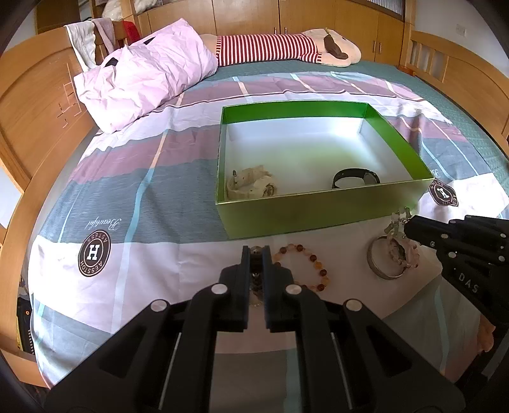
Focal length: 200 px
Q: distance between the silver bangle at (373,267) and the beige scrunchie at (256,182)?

6.9 in

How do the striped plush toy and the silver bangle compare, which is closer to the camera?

the silver bangle

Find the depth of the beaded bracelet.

7.7 in

